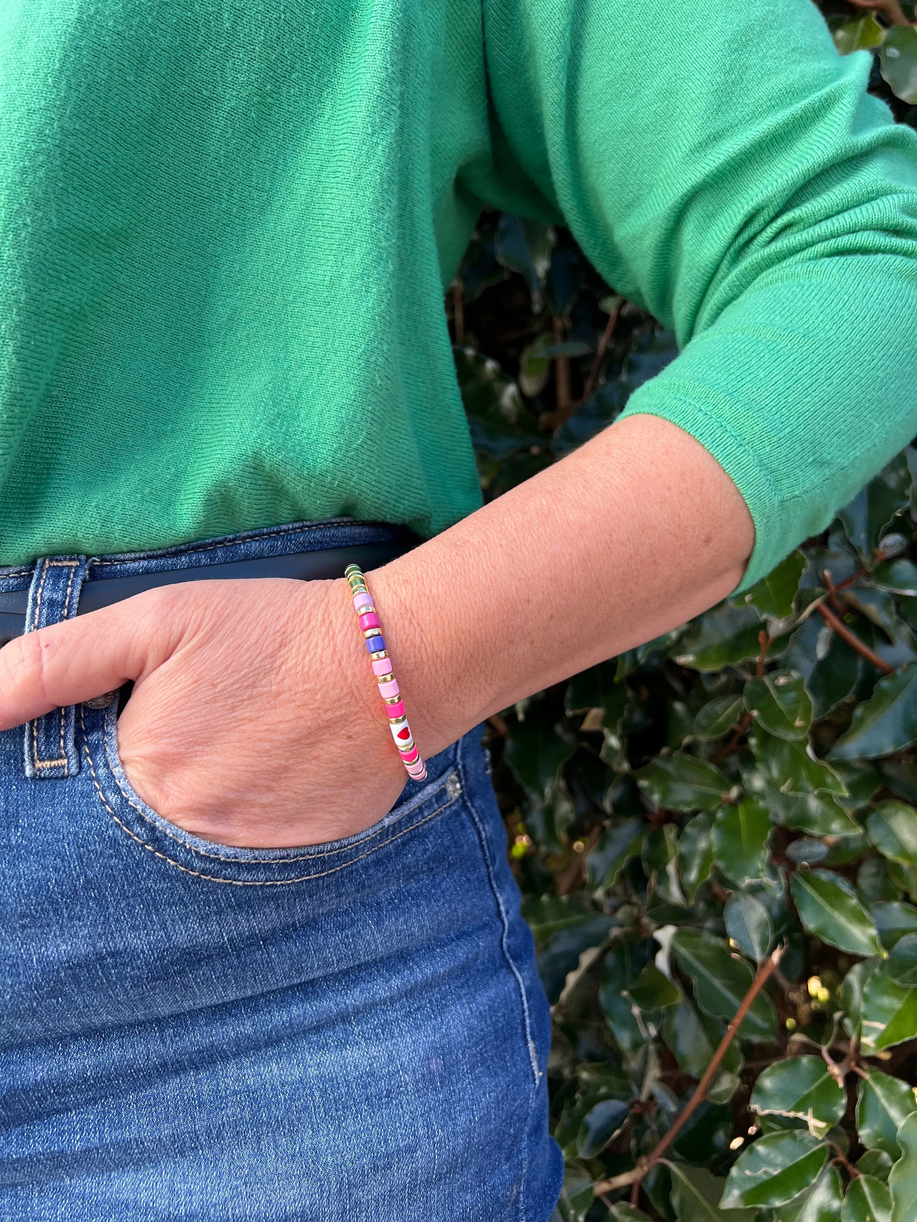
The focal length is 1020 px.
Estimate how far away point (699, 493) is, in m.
0.272
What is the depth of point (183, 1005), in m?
0.284
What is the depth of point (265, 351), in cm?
29.7
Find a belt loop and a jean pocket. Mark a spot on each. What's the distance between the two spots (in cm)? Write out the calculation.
Belt loop: at (43, 615), depth ≈ 28.1 cm
Jean pocket: at (231, 856), depth ≈ 26.7 cm
Gap across the image ≈ 8.4 cm
Depth gap = 28.1 - 26.7 = 1.4 cm
Straight-line distance = √(gap across the image² + depth gap²) = √(8.4² + 1.4²) = 8.5 cm
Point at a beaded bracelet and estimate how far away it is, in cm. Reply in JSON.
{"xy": [385, 675], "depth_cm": 26.5}
